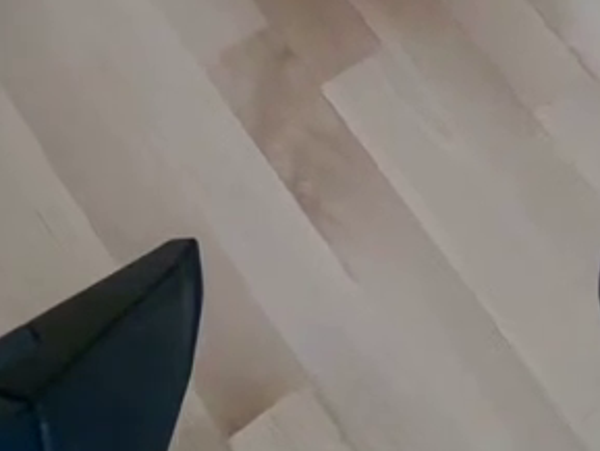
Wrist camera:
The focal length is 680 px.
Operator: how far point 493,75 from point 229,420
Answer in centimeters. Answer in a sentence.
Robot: The Euclidean distance from point 493,75 to point 229,420 measures 23.5 cm.
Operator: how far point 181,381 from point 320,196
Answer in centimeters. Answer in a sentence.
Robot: The Euclidean distance from point 181,381 to point 320,196 measures 26.4 cm.
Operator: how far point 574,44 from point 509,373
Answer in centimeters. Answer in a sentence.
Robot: The Euclidean distance from point 574,44 to point 509,373 measures 19.7 cm.
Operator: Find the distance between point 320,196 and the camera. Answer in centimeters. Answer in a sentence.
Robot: The distance between the lens and point 320,196 is 35.8 cm.
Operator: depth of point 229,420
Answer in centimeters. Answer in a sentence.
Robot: Relative to the camera, point 229,420 sits at a depth of 33.1 cm.
